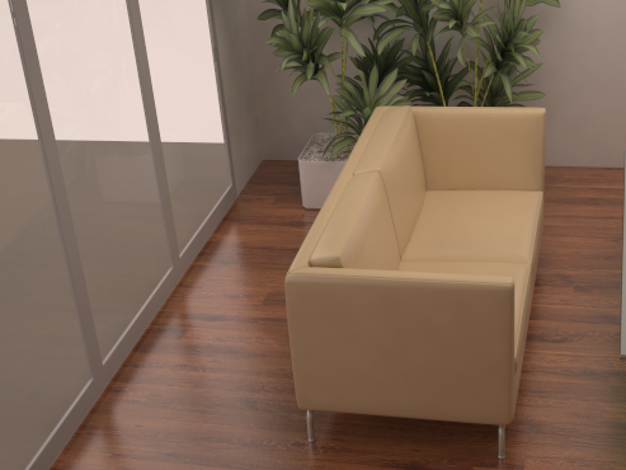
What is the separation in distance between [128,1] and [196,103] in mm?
986

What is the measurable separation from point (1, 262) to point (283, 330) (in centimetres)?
165

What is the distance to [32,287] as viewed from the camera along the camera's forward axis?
441cm

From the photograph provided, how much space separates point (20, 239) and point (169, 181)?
153 cm

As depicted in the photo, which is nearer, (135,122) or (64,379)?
(64,379)

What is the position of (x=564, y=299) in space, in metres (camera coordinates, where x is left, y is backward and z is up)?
(-1.22, -5.46, -0.31)

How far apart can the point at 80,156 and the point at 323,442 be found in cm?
158

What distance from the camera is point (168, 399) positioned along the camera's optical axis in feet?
16.3

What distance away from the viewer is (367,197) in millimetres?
4722

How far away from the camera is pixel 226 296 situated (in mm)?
5759

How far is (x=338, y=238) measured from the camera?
4.42 m

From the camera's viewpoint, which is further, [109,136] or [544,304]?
[544,304]

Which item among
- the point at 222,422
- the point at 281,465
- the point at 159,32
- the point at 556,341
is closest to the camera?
the point at 281,465

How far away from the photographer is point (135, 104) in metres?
5.31

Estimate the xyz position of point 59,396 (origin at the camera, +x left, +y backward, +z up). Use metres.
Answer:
(1.06, -4.65, -0.68)

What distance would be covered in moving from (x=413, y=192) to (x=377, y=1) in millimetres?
1163

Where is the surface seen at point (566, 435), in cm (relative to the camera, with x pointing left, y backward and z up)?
(-103, -452, -81)

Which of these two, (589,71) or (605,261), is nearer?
(605,261)

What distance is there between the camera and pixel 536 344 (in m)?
5.12

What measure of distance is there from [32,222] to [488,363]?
6.07 ft

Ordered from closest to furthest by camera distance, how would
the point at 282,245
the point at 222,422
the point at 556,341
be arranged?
the point at 222,422, the point at 556,341, the point at 282,245

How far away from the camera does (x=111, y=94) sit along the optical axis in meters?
5.05

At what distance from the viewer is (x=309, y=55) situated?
6.10 metres
